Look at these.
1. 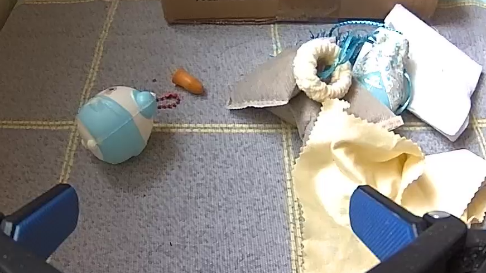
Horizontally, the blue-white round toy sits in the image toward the left.
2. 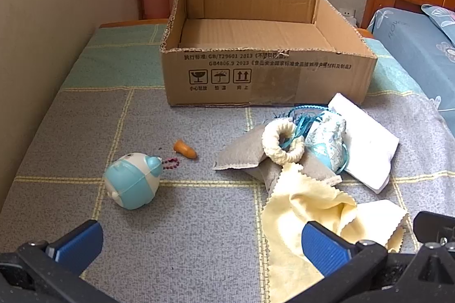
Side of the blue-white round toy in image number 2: left.
